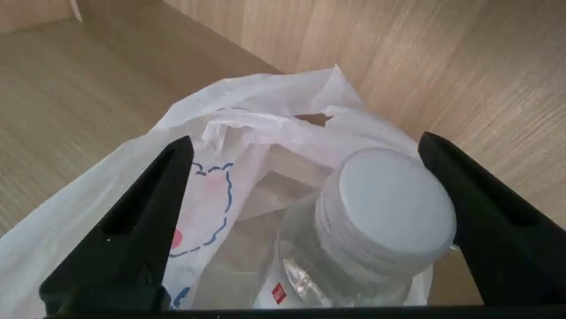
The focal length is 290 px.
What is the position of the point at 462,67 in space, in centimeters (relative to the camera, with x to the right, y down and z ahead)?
(18.8, -9.5, 29.7)

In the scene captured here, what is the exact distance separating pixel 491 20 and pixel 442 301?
26.2cm

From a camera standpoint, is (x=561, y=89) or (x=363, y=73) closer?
(x=561, y=89)

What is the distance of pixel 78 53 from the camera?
365mm

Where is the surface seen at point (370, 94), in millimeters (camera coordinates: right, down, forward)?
(114, -83, 375)

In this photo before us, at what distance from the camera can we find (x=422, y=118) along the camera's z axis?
1.165ft

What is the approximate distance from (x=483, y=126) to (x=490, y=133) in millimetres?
12

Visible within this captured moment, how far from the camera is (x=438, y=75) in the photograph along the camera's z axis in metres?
0.315

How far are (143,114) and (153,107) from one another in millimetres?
15

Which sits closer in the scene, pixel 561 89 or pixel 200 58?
pixel 561 89

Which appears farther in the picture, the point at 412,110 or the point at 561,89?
the point at 412,110

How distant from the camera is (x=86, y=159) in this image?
281 mm

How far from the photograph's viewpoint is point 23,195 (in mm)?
249

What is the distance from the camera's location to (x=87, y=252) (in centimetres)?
6.7

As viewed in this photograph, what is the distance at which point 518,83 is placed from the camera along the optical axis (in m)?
0.278

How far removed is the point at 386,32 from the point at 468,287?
27.6cm

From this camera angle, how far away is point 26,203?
24.5 centimetres
